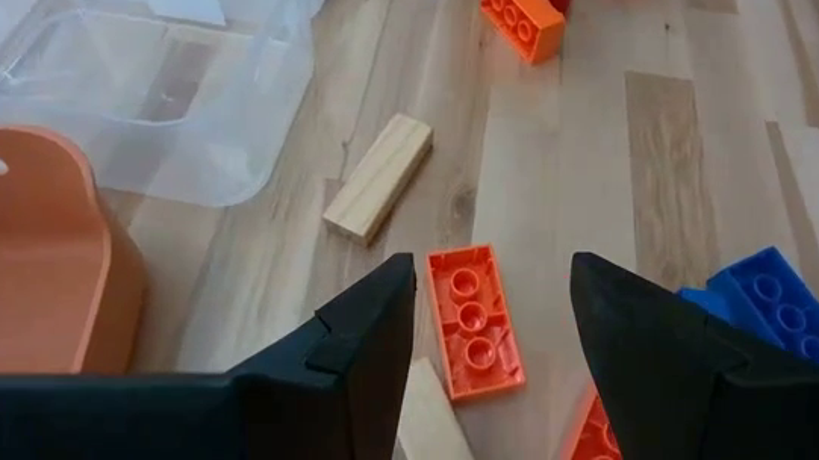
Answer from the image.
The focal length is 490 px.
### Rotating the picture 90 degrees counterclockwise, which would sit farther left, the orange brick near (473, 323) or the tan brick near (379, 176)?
the tan brick

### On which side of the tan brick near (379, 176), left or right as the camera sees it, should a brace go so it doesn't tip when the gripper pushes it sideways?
left

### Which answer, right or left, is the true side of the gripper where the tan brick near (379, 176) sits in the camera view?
left

